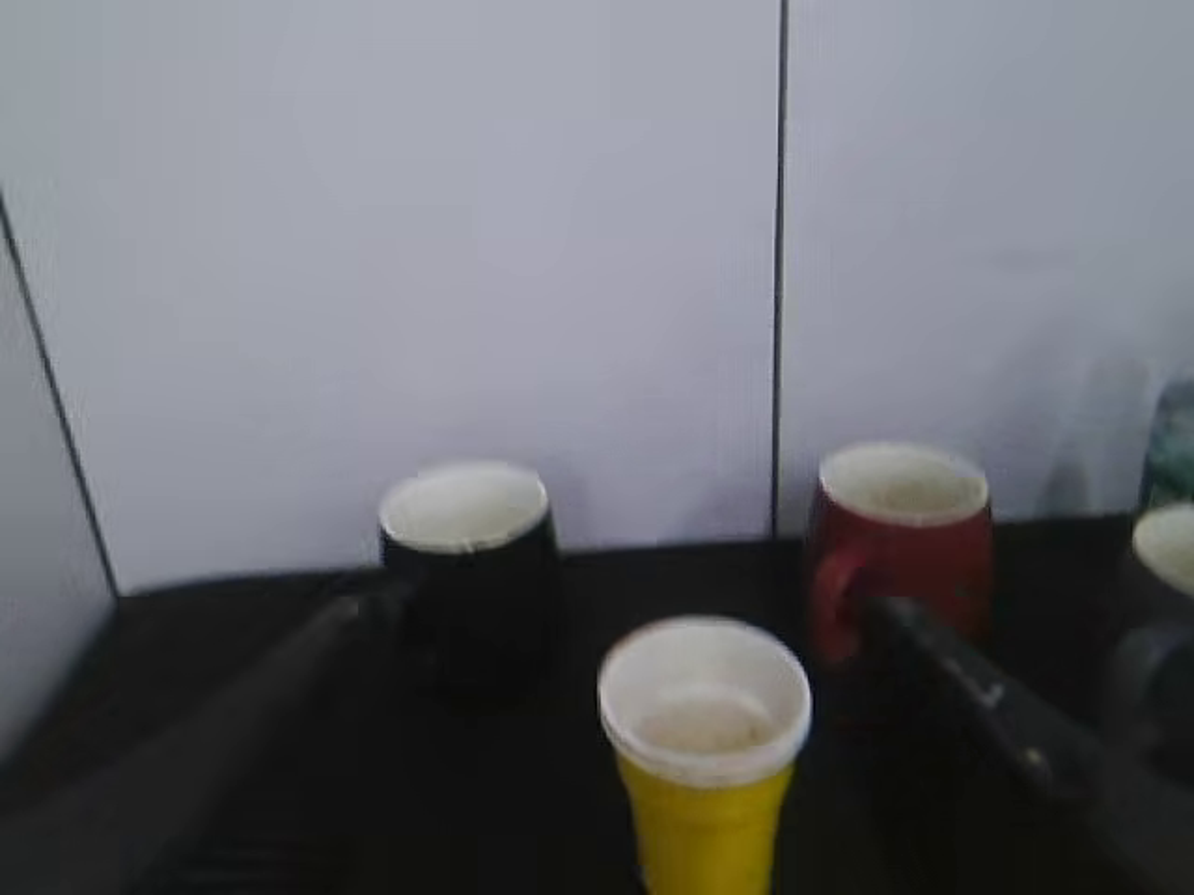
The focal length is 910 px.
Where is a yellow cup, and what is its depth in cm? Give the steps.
Pixel: (708, 772)
Opposite edges: (614, 755), (797, 755)
Apparent span = 797 - 614 = 183 px
Physical span: about 5.8 cm
Distance = focal length * physical span / apparent span = 910 * 5.8 / 183 = 28.8 cm
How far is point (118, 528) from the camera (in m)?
0.55
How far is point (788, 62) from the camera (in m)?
0.47
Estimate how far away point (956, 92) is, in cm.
48.4
